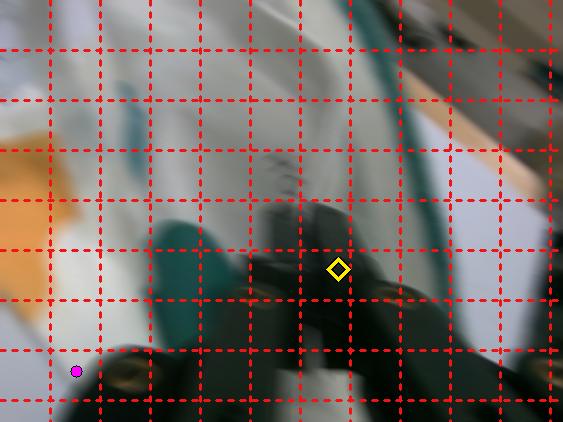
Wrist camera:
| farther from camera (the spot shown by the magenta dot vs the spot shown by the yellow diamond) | the spot shown by the magenta dot |
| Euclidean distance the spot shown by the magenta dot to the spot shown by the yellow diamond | 183 millimeters |
